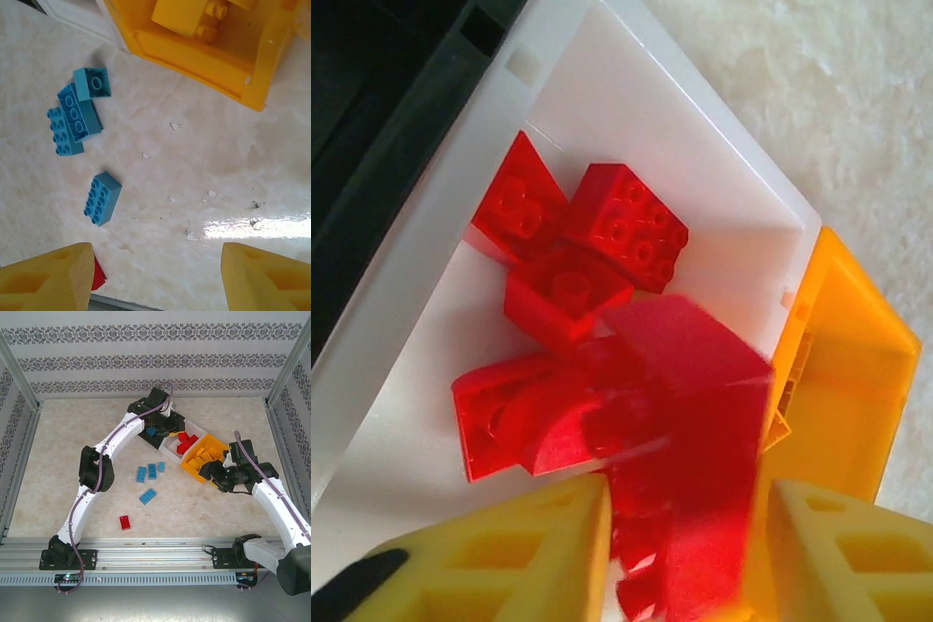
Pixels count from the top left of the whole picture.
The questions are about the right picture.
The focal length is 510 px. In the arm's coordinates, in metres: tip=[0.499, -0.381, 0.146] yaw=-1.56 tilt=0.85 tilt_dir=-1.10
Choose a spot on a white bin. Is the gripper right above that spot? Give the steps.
White bin: pixel (670, 116)
Going straight down, the gripper lands at: (691, 501)
Error right in the picture ≈ 0.041 m (as if seen from straight overhead; perspective puts the point's pixel left of the landing spot)
Error up in the picture ≈ 0.085 m
Picture right, in the arm's axes = (cos(yaw), sin(yaw)) = (cos(-1.56), sin(-1.56)) = (0.011, -1.000)
Picture up, in the arm's axes = (-sin(yaw), cos(yaw)) = (1.000, 0.011)
Move = error right × picture right + error up × picture up = 0.041 × (0.011, -1.000) + 0.085 × (1.000, 0.011) = (0.085, -0.040) m
Target = tip + move = (0.499, -0.381) + (0.085, -0.040) = (0.584, -0.421) m
Distance to move = √(0.085² + (-0.040)²) = 0.094 m
Lined up (within 0.02 m)? 0.094 ≥ 0.02, so no
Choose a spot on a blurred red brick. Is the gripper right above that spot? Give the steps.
Blurred red brick: pixel (689, 427)
Going straight down, the gripper lands at: (691, 501)
Error right in the picture ≈ -0.012 m
Error up in the picture ≈ 0.020 m
Picture right, in the arm's axes = (cos(yaw), sin(yaw)) = (cos(-1.56), sin(-1.56)) = (0.011, -1.000)
Picture up, in the arm's axes = (-sin(yaw), cos(yaw)) = (1.000, 0.011)
Move = error right × picture right + error up × picture up = -0.012 × (0.011, -1.000) + 0.020 × (1.000, 0.011) = (0.020, 0.012) m
Target = tip + move = (0.499, -0.381) + (0.020, 0.012) = (0.519, -0.369) m
Distance to move = √(0.020² + 0.012²) = 0.023 m
Lined up (within 0.02 m)? 0.023 ≥ 0.02, so no
